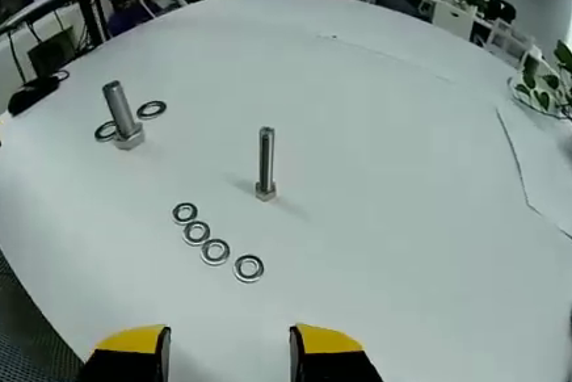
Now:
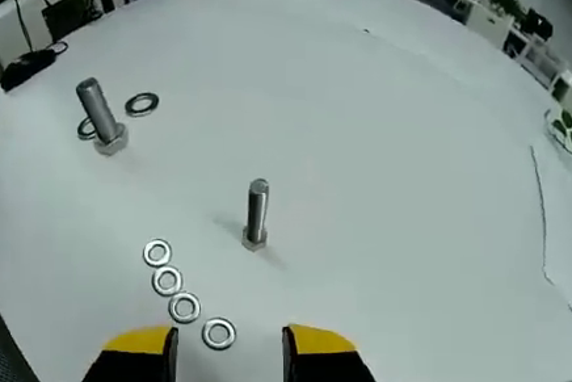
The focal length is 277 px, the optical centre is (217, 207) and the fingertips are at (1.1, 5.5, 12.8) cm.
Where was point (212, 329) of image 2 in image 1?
[243, 265]
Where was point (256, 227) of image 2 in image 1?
[266, 174]
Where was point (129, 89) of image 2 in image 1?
[139, 98]
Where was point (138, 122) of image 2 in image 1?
[150, 123]
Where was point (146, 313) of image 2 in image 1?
[180, 264]
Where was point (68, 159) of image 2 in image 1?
[91, 156]
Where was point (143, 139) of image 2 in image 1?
[157, 136]
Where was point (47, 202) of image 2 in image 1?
[75, 191]
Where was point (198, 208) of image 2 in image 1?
[214, 176]
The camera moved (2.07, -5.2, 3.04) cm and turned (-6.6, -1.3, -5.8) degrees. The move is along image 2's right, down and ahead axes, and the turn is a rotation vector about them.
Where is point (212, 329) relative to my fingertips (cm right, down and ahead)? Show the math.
Match in image 1: (243, 265)
Lens distortion: too large to triangulate
Depth by eye ≈ 15.2 cm
Right of the camera ≈ -0.3 cm
Down from the camera ≈ 7.2 cm
From the fingertips = (right, down, depth) − fingertips = (-0.3, 7.2, 15.2) − (1.1, 5.5, 12.8) = (-1.4, 1.7, 2.4) cm
Between the fingers? no
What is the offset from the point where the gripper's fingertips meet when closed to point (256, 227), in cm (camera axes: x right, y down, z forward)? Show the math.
Match in image 1: (266, 174)
Lens distortion: small
Without the rotation = (266, 174) rotated by (6.6, 1.3, 5.8) degrees = (278, 146)
Parallax in y = 146 − 227 = -81 px
Pixels from centre = 146 − 207 = -61 px
Depth = (focal length × move down − pixels from centre × move ahead) / parallax = (277 × (-5.2) − (-61) × 3.04) / (-81) = (-1440.4 − (-185.44)) / (-81) = -1254.96 / (-81) = 15.5 cm
Right of the camera = (x − centre x) × depth / focal length = (256 − 217) × 15.5 / 277 = 2.2 cm
Down from the camera = (y − centre y) × depth / focal length = (227 − 207) × 15.5 / 277 = 1.1 cm
From the fingertips = (right, down, depth) − fingertips = (2.2, 1.1, 15.5) − (1.1, 5.5, 12.8) = (1.1, -4.4, 2.7) cm
Between the fingers? no
